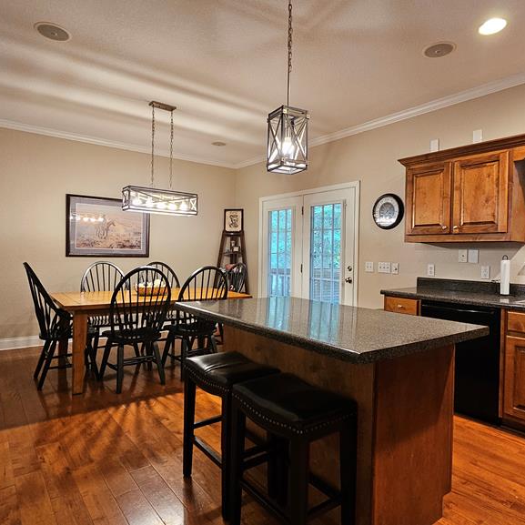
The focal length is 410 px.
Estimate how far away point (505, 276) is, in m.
3.148
